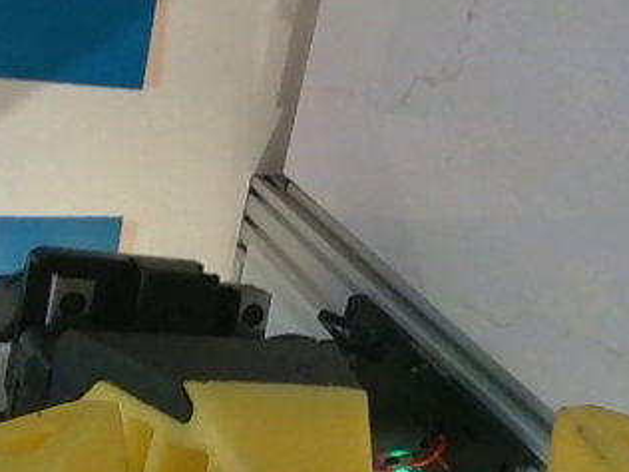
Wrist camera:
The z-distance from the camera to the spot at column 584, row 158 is 42.9cm.
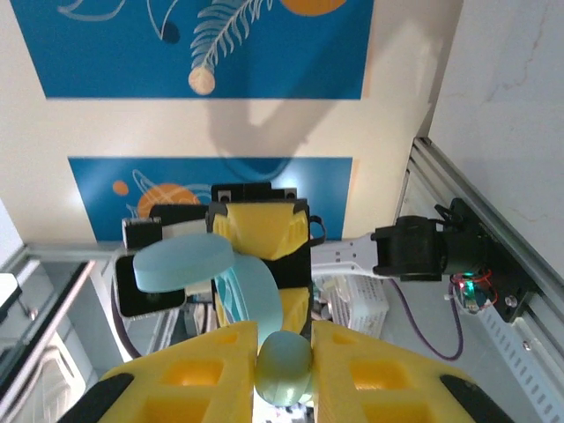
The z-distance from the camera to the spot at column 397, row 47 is 62.5cm.
